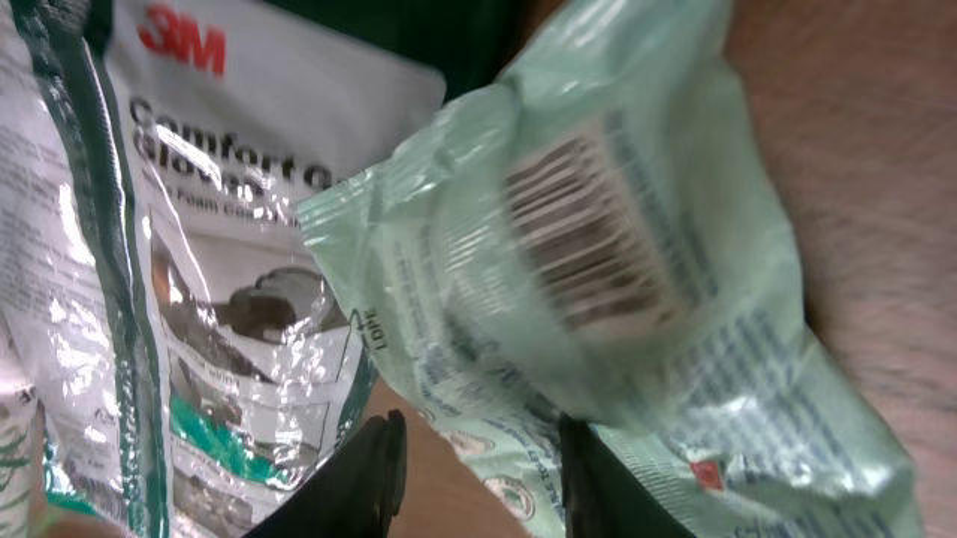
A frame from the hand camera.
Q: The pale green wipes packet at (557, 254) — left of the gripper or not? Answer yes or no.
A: no
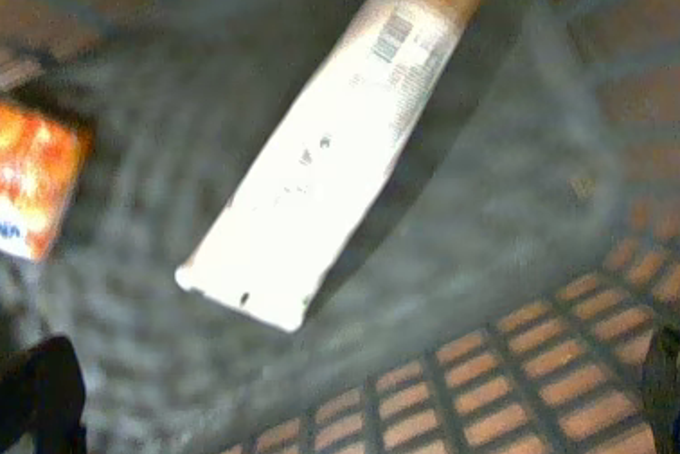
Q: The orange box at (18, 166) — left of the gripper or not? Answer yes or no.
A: yes
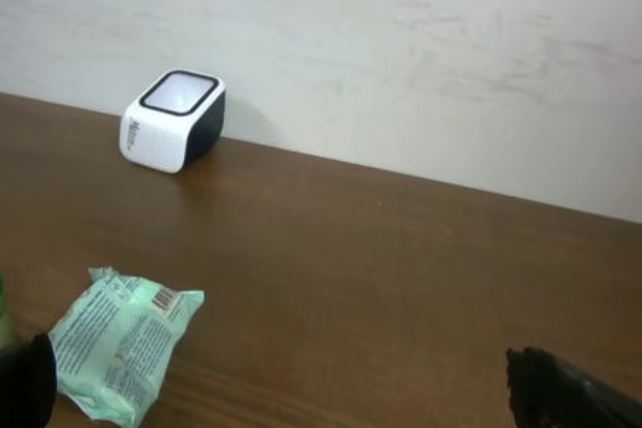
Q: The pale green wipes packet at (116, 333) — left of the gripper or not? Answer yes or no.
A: yes
